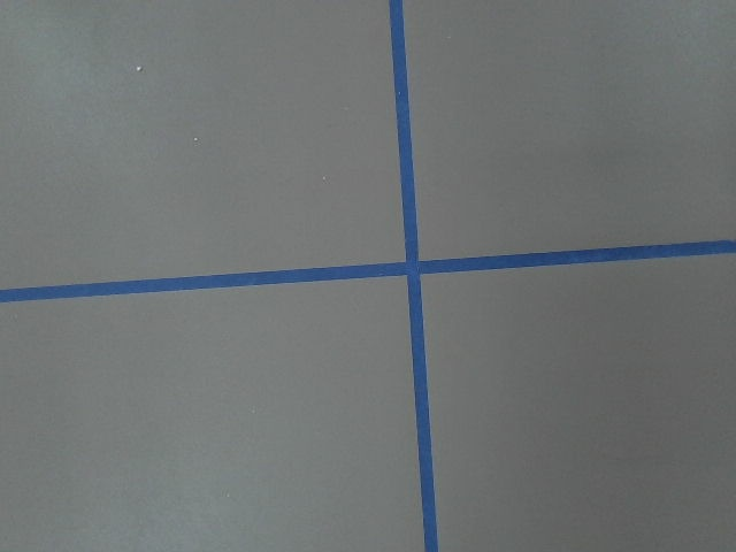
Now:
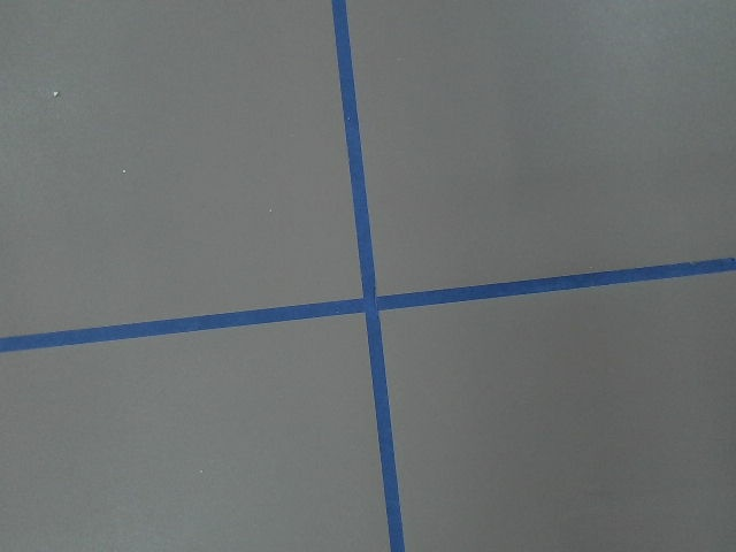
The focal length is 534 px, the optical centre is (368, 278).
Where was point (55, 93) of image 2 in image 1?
[139, 68]
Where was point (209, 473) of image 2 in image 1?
[260, 413]
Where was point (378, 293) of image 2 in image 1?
[421, 258]
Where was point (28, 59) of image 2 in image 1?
[116, 37]
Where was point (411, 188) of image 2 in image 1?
[455, 159]
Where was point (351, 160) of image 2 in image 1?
[400, 132]
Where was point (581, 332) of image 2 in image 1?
[615, 304]
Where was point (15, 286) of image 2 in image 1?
[99, 239]
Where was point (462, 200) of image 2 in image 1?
[505, 172]
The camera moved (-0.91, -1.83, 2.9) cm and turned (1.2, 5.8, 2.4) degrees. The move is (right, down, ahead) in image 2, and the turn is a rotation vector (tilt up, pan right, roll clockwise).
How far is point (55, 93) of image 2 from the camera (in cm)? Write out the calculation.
In image 1: (139, 68)
Lens distortion: small
Without the rotation = (139, 68) rotated by (-1.2, -5.8, -2.4) degrees = (65, 82)
Parallax in y = 82 - 93 = -11 px
Pixels from centre = 82 - 278 = -196 px
Depth = (focal length · move down - pixels from centre · move ahead) / parallax = (534 · (-1.83) - (-196) · 2.9) / (-11) = (-977.22 - (-568.4)) / (-11) = -408.82 / (-11) = 37.2 cm
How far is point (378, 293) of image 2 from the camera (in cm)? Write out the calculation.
In image 1: (421, 258)
Lens distortion: small
Without the rotation = (421, 258) rotated by (-1.2, -5.8, -2.4) degrees = (366, 268)
Parallax in y = 268 - 293 = -25 px
Pixels from centre = 268 - 278 = -10 px
Depth = (focal length · move down - pixels from centre · move ahead) / parallax = (534 · (-1.83) - (-10) · 2.9) / (-25) = (-977.22 - (-29)) / (-25) = -948.22 / (-25) = 37.9 cm
